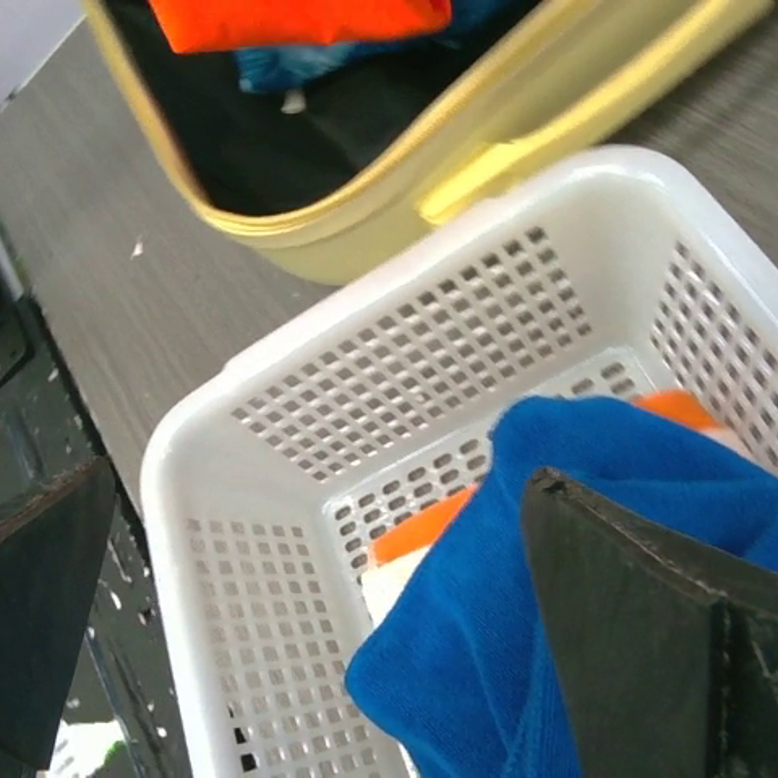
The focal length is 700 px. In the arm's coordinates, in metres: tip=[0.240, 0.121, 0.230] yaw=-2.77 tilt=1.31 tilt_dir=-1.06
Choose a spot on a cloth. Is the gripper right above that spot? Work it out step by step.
Cloth: pixel (281, 68)
Going straight down, the gripper lands at: (477, 573)
Gap right in the picture ~ -0.106 m
Gap up in the picture ~ 0.329 m
Picture right, in the arm's axes = (cos(yaw), sin(yaw)) = (cos(-2.77), sin(-2.77)) = (-0.932, -0.363)
Picture up, in the arm's axes = (-sin(yaw), cos(yaw)) = (0.363, -0.932)
Move = gap right * picture right + gap up * picture up = -0.106 * (-0.932, -0.363) + 0.329 * (0.363, -0.932) = (0.218, -0.268) m
Target = tip + move = (0.240, 0.121) + (0.218, -0.268) = (0.458, -0.147) m
Length of the move = sqrt(0.218**2 + (-0.268)**2) = 0.345 m
Lined up (within 0.02 m)? 0.345 >= 0.02, so no
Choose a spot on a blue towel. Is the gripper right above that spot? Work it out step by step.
Blue towel: pixel (453, 681)
Going straight down, the gripper lands at: (477, 573)
Gap right in the picture ~ -0.015 m
Gap up in the picture ~ -0.037 m
Picture right, in the arm's axes = (cos(yaw), sin(yaw)) = (cos(-2.77), sin(-2.77)) = (-0.932, -0.363)
Picture up, in the arm's axes = (-sin(yaw), cos(yaw)) = (0.363, -0.932)
Move = gap right * picture right + gap up * picture up = -0.015 * (-0.932, -0.363) + (-0.037) * (0.363, -0.932) = (0.001, 0.040) m
Target = tip + move = (0.240, 0.121) + (0.001, 0.040) = (0.241, 0.161) m
Length of the move = sqrt(0.001**2 + 0.040**2) = 0.040 m
Lined up (within 0.02 m)? 0.040 >= 0.02, so no
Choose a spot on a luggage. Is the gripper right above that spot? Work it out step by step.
Luggage: pixel (428, 125)
Going straight down, the gripper lands at: (477, 573)
Gap right in the picture ~ 0.005 m, after correcting for the viewing angle (in raw pixels, the point is left of the landing spot)
Gap up in the picture ~ 0.181 m
Picture right, in the arm's axes = (cos(yaw), sin(yaw)) = (cos(-2.77), sin(-2.77)) = (-0.932, -0.363)
Picture up, in the arm's axes = (-sin(yaw), cos(yaw)) = (0.363, -0.932)
Move = gap right * picture right + gap up * picture up = 0.005 * (-0.932, -0.363) + 0.181 * (0.363, -0.932) = (0.061, -0.171) m
Target = tip + move = (0.240, 0.121) + (0.061, -0.171) = (0.301, -0.050) m
Length of the move = sqrt(0.061**2 + (-0.171)**2) = 0.182 m
Lined up (within 0.02 m)? 0.182 >= 0.02, so no
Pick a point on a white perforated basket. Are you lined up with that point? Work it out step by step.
White perforated basket: pixel (595, 287)
Going straight down, the gripper lands at: (477, 573)
Gap right in the picture ~ 0.056 m
Gap up in the picture ~ 0.125 m
Picture right, in the arm's axes = (cos(yaw), sin(yaw)) = (cos(-2.77), sin(-2.77)) = (-0.932, -0.363)
Picture up, in the arm's axes = (-sin(yaw), cos(yaw)) = (0.363, -0.932)
Move = gap right * picture right + gap up * picture up = 0.056 * (-0.932, -0.363) + 0.125 * (0.363, -0.932) = (-0.007, -0.137) m
Target = tip + move = (0.240, 0.121) + (-0.007, -0.137) = (0.233, -0.016) m
Length of the move = sqrt((-0.007)**2 + (-0.137)**2) = 0.137 m
Lined up (within 0.02 m)? 0.137 >= 0.02, so no
